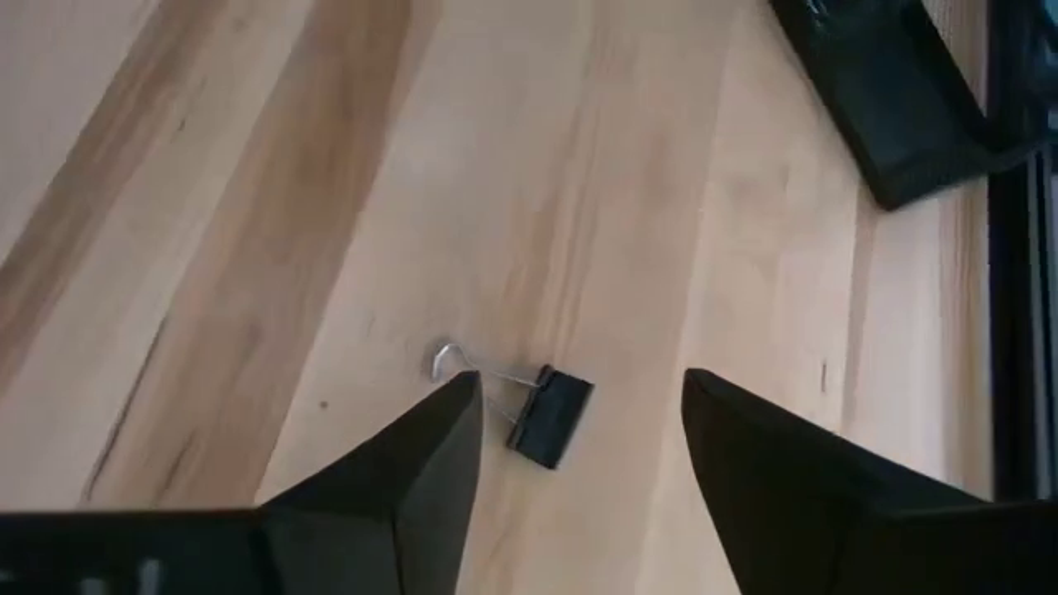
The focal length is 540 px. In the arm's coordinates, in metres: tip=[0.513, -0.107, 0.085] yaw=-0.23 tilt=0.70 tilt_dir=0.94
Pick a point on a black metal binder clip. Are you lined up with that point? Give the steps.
Black metal binder clip: pixel (546, 422)
Where the gripper would land if it went straight down: (489, 414)
Error right in the picture ~ 0.018 m
Error up in the picture ~ -0.002 m
Picture right, in the arm's axes = (cos(yaw), sin(yaw)) = (cos(-0.23), sin(-0.23)) = (0.974, -0.228)
Picture up, in the arm's axes = (-sin(yaw), cos(yaw)) = (0.228, 0.974)
Move = error right * picture right + error up * picture up = 0.018 * (0.974, -0.228) + (-0.002) * (0.228, 0.974) = (0.017, -0.006) m
Target = tip + move = (0.513, -0.107) + (0.017, -0.006) = (0.530, -0.113) m
Distance to move = sqrt(0.017**2 + (-0.006)**2) = 0.018 m
Lined up (within 0.02 m)? 0.018 < 0.02, so yes
